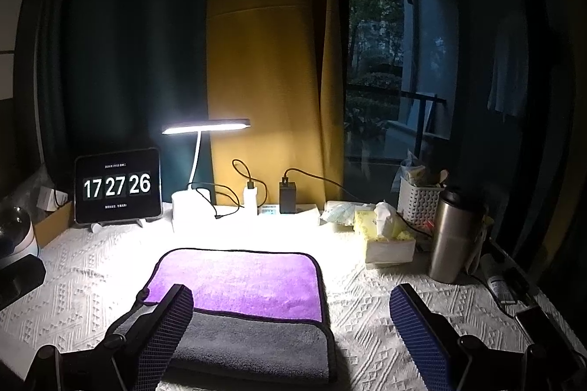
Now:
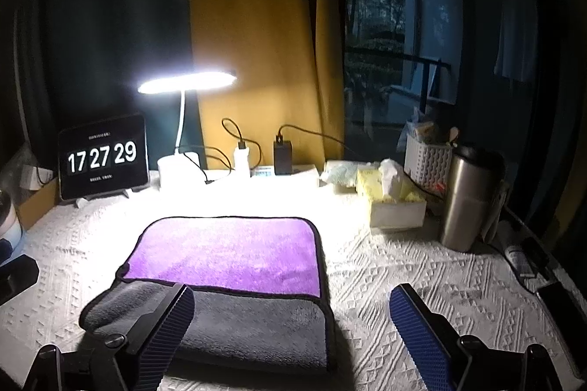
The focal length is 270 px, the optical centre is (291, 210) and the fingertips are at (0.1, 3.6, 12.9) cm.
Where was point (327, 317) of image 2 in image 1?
[328, 338]
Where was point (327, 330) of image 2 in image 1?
[329, 348]
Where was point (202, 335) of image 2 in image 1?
[222, 352]
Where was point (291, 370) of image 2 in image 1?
[298, 381]
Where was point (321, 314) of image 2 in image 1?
[323, 336]
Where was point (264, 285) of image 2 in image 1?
[273, 311]
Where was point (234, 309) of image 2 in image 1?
[248, 331]
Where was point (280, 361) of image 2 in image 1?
[289, 373]
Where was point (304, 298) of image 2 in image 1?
[308, 323]
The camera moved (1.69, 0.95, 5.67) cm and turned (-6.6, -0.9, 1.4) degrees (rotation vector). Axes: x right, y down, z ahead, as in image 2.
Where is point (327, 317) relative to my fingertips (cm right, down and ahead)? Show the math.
In image 1: (328, 338)
Lens distortion: too large to triangulate
Depth ≈ 27.2 cm
Right of the camera ≈ 3.9 cm
Down from the camera ≈ 11.5 cm
Offset = (right, down, depth) − fingertips = (3.9, 11.5, 27.2) − (0.1, 3.6, 12.9) = (3.8, 7.9, 14.3) cm
If I closed now, would that point be between the fingertips? no
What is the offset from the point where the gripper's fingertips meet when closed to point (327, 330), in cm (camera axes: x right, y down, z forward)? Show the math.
In image 1: (329, 348)
Lens distortion: too large to triangulate
Depth ≈ 25.6 cm
Right of the camera ≈ 3.7 cm
Down from the camera ≈ 12.3 cm
Offset = (right, down, depth) − fingertips = (3.7, 12.3, 25.6) − (0.1, 3.6, 12.9) = (3.6, 8.7, 12.7) cm
If I closed now, would that point be between the fingertips? no
